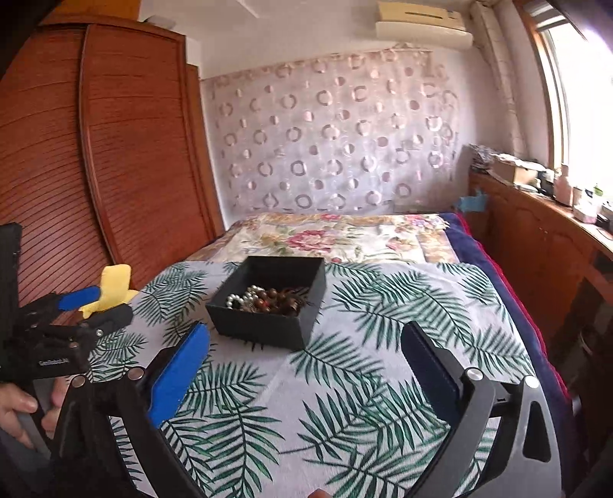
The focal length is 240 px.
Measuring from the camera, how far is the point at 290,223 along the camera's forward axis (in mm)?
1474

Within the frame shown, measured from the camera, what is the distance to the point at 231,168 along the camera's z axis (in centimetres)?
217.3

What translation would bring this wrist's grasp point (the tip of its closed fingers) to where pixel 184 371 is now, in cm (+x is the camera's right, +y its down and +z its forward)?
(-5.1, 1.0, -4.8)

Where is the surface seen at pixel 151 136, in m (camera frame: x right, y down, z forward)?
(-0.765, -0.608, 0.875)

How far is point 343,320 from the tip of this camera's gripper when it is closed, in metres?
0.18

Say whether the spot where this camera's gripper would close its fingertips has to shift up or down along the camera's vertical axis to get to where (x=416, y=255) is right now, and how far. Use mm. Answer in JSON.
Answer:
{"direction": "up", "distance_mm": 49}

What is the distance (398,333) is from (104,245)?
104.8cm

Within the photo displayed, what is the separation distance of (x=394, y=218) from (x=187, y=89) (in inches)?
59.29

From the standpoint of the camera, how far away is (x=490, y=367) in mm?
182

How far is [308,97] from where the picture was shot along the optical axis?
1.71m

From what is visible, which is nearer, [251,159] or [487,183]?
[487,183]

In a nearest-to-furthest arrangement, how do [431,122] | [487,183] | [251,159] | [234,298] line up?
[234,298], [487,183], [431,122], [251,159]

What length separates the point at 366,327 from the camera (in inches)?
11.15

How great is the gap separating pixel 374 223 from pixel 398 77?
1394 mm

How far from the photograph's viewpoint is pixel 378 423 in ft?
0.56

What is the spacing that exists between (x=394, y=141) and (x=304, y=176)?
0.88 m

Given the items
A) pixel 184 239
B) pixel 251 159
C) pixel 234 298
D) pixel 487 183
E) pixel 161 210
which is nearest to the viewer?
pixel 234 298

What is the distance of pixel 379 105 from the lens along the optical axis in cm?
162.1

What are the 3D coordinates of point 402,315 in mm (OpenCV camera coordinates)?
(129, 76, 290)

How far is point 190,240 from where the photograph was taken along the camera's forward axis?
1.26 metres

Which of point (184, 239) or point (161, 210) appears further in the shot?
point (184, 239)

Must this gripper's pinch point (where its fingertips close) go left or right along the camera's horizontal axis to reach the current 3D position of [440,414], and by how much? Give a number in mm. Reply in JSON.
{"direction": "right", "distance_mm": 47}

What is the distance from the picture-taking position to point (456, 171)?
1699 millimetres

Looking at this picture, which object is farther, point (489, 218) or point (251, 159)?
point (251, 159)

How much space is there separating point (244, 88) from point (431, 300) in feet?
7.65

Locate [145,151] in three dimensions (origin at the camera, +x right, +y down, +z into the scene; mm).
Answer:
(-769, -512, 856)

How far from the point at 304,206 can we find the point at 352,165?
1.996 ft
